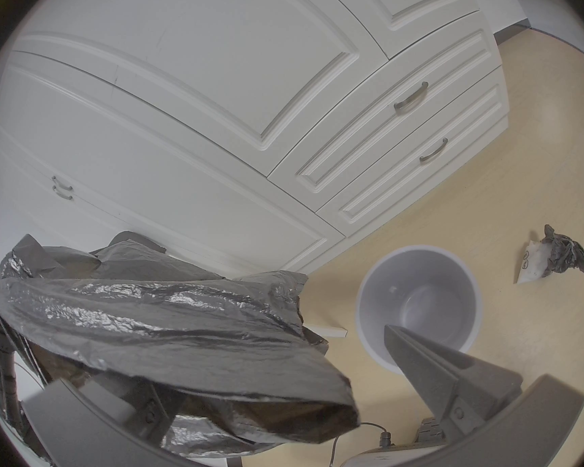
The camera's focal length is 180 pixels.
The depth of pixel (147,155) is 13.4 inches.
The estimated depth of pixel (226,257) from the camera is 25.4 inches.
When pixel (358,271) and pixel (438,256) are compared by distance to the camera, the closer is pixel (438,256).
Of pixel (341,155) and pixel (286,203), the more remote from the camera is pixel (286,203).
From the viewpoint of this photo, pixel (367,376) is 16.2 inches away.
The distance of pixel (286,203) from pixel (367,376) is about 22.9 inches.
